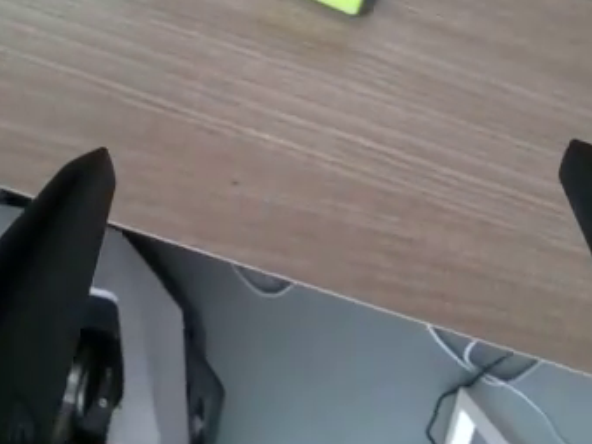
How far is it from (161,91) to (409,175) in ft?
0.440

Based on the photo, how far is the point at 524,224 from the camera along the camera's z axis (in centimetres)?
29.9

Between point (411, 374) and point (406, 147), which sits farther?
point (411, 374)

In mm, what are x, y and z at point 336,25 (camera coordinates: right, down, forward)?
(21, -101, 287)

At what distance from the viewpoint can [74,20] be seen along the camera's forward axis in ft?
0.926

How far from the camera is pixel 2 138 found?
0.285m

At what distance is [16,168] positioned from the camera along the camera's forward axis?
28.7 centimetres

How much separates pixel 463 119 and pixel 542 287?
0.317 ft

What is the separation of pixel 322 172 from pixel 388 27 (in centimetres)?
8.2

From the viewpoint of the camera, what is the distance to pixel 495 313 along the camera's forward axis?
299mm

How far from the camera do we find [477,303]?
298 millimetres

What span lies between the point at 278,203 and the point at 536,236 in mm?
136

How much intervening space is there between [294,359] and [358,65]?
2.758 feet

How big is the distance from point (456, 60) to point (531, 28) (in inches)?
1.67

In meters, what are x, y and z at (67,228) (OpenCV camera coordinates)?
(-0.039, 0.001, 0.096)

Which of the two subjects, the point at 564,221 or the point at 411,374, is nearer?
the point at 564,221

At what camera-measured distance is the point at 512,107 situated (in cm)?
29.4

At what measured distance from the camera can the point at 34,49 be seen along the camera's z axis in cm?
28.3

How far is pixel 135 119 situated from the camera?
0.287 m

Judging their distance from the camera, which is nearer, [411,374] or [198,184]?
[198,184]

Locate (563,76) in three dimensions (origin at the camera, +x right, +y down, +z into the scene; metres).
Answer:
(0.139, -0.076, 0.293)
